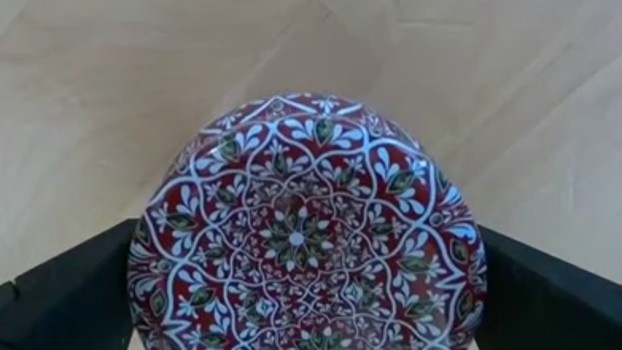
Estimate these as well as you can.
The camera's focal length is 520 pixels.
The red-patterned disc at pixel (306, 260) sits 2.3 cm from the gripper's fingertips.
